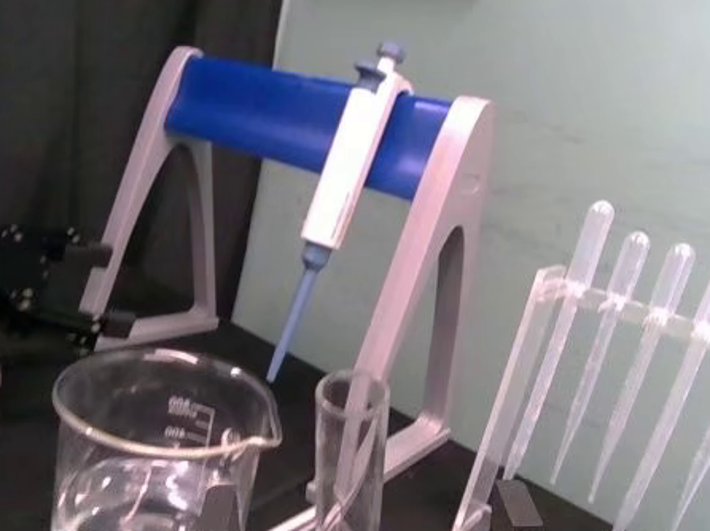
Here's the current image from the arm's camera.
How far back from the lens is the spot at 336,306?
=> 100.6 cm
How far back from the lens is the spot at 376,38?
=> 91.2 cm
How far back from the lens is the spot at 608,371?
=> 76.7 cm
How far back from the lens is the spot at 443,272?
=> 46.2 cm
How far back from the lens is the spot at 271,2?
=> 94.7 cm
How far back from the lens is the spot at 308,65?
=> 98.4 cm
